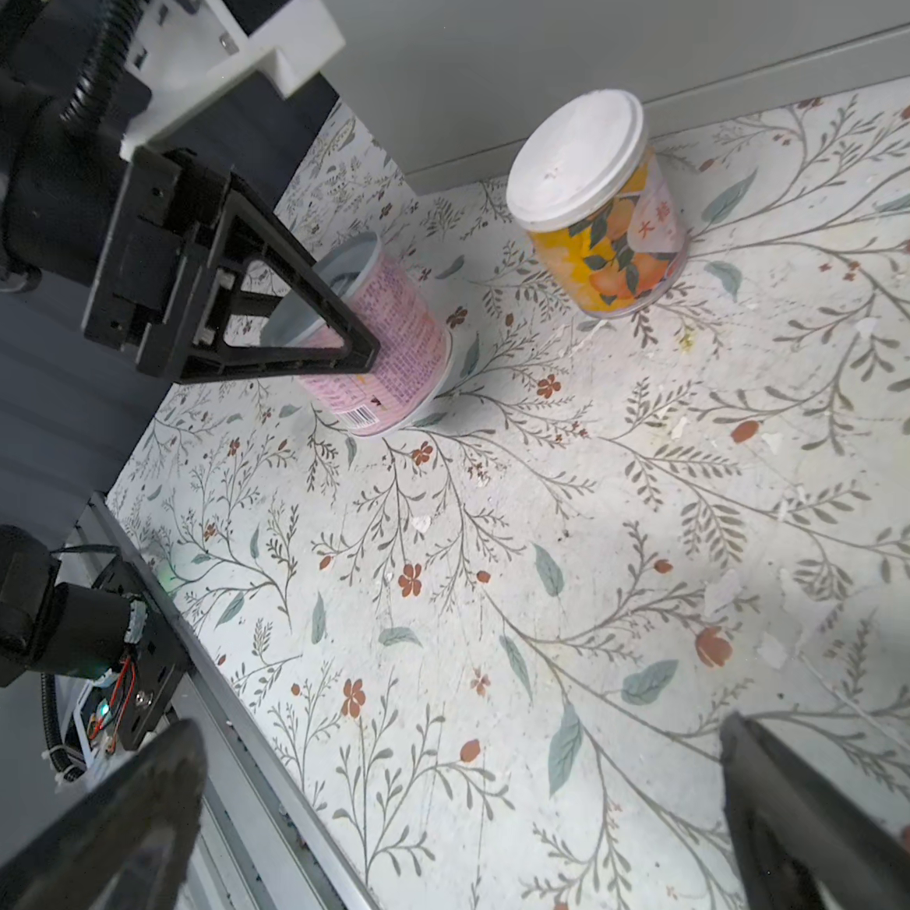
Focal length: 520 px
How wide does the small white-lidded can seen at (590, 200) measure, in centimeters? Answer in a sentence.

The width across the small white-lidded can seen at (590, 200) works out to 6.2 centimeters.

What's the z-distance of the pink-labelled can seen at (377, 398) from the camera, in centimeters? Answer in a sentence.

Measured from the camera, the pink-labelled can seen at (377, 398) is 24.7 centimeters away.

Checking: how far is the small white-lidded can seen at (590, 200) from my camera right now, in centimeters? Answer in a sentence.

The camera sees the small white-lidded can seen at (590, 200) at a depth of 21.6 centimeters.

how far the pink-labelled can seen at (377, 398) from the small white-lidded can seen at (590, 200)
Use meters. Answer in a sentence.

The Euclidean distance from the pink-labelled can seen at (377, 398) to the small white-lidded can seen at (590, 200) measures 0.123 meters.

